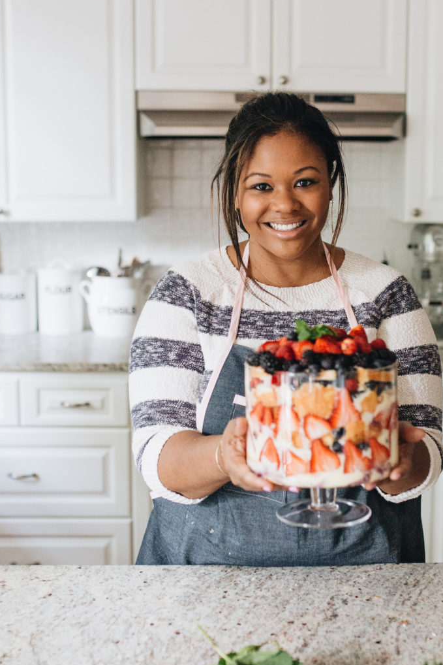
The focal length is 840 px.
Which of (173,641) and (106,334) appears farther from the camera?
(106,334)

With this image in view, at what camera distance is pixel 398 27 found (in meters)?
2.60

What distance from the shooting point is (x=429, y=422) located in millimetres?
1314

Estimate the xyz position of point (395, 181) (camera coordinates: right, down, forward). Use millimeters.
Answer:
(599, -521, 2907)

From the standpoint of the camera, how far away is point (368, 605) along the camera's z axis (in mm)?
1112

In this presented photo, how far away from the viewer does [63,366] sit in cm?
243

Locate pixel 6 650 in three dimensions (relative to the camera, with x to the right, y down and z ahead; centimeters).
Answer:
(-26, 38, 100)

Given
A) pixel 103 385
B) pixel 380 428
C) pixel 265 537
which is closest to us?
pixel 380 428

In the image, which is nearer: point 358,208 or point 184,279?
point 184,279

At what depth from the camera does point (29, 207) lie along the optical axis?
2.69 m

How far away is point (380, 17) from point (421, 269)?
2.78 feet

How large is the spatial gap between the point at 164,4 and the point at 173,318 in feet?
5.11

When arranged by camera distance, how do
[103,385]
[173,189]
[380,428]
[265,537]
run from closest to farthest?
[380,428], [265,537], [103,385], [173,189]

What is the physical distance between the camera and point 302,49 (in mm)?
2597

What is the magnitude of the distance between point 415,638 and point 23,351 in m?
1.82

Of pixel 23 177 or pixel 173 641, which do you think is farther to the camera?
pixel 23 177

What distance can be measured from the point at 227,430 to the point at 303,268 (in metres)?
0.47

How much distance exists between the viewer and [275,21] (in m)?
2.59

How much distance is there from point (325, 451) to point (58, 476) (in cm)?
169

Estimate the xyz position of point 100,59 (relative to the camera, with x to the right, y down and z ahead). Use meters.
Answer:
(-0.37, -0.84, 2.62)

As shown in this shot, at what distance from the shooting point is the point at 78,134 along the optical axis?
104 inches

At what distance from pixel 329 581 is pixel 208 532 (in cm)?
25

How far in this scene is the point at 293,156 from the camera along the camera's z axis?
51.1 inches
